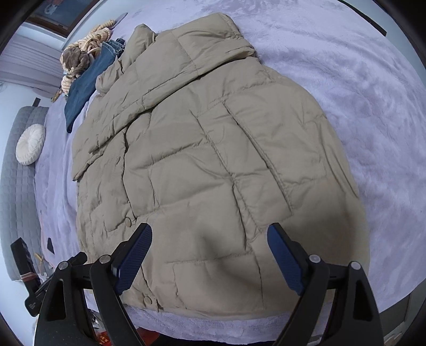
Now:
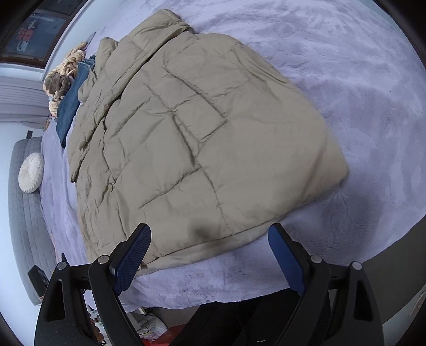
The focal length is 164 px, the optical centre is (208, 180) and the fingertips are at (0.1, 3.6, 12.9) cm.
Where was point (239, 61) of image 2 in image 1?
[321, 143]
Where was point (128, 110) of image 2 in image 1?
[167, 143]
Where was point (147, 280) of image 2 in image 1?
[158, 315]
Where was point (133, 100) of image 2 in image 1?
[173, 130]
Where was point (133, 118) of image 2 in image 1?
[172, 160]
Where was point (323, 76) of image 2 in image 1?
[381, 185]
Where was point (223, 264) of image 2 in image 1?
[244, 323]
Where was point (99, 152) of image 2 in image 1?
[118, 177]
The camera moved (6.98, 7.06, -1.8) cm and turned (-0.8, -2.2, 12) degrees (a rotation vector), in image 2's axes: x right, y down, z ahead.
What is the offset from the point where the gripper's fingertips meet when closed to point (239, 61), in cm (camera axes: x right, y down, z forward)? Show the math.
In image 1: (321, 143)
Lens distortion: too large to triangulate
Estimated depth: about 14.2 cm
Right of the camera: about 3.3 cm
Down from the camera: about -13.2 cm
From the fingertips = (right, down, depth) - fingertips = (3.3, -13.2, 14.2) - (0.1, 3.6, 12.9) = (3.2, -16.8, 1.3) cm
Between the fingers? no
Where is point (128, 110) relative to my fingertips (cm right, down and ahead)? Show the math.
In image 1: (167, 143)
Lens distortion: too large to triangulate
Estimated depth: about 21.4 cm
Right of the camera: about -12.4 cm
Down from the camera: about -11.0 cm
From the fingertips = (right, down, depth) - fingertips = (-12.4, -11.0, 21.4) - (0.1, 3.6, 12.9) = (-12.5, -14.6, 8.5) cm
Between the fingers? no
